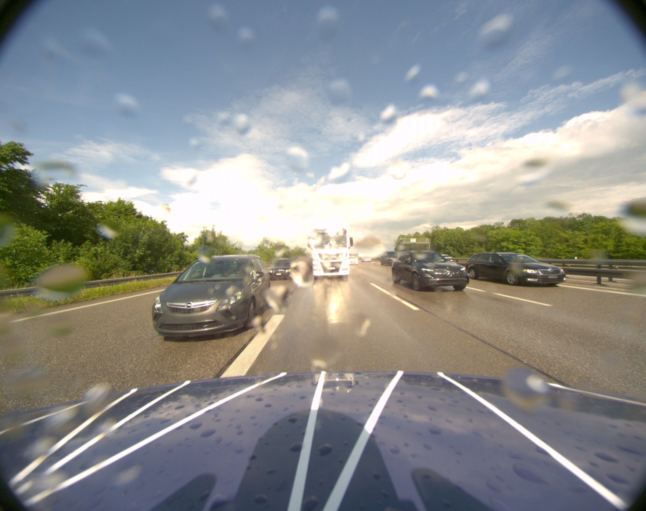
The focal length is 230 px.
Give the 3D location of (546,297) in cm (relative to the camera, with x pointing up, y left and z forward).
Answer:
(-135, -760, 774)

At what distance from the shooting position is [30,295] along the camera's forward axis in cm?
833

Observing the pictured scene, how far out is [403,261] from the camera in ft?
40.6

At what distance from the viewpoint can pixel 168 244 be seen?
67.7 feet

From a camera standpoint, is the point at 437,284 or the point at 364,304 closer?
the point at 364,304

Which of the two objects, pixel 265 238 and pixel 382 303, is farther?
pixel 265 238

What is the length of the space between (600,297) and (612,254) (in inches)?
1934

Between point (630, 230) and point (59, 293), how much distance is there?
74.5 m

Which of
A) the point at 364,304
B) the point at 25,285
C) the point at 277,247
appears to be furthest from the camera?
the point at 277,247

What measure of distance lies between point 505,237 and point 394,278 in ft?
187

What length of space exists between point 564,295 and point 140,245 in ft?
78.2

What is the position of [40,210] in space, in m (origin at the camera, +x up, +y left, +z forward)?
(3.10, 18.41, 14.72)

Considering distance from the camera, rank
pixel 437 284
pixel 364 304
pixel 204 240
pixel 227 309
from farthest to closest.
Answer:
pixel 204 240 → pixel 437 284 → pixel 364 304 → pixel 227 309

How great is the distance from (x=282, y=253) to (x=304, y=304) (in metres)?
71.3

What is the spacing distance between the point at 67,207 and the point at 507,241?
2800 inches

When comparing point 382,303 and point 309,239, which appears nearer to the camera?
point 382,303

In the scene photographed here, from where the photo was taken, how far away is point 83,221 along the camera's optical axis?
16314 mm

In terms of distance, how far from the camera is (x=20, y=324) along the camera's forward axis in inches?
256

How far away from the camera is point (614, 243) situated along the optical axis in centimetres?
4111

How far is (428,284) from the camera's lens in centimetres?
886

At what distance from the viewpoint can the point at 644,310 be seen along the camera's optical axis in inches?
233

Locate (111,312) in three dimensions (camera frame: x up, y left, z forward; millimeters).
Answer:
(-1864, 7352, 7829)

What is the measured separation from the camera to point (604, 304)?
657 centimetres
